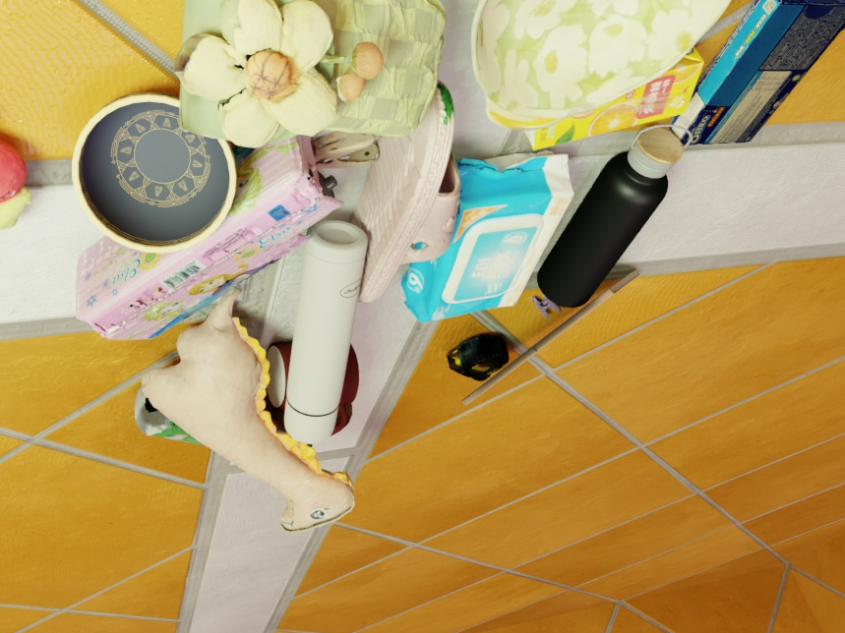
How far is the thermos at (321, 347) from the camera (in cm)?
82.0
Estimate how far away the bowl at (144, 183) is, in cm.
64.9
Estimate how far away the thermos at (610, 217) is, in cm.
86.3
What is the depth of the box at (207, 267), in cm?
72.9
